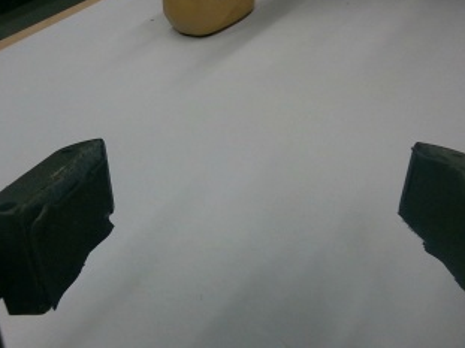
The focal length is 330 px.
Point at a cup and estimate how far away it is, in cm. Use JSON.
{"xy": [208, 12], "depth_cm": 26.7}
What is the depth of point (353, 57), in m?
0.228
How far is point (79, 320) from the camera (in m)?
0.131
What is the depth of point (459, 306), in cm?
11.2
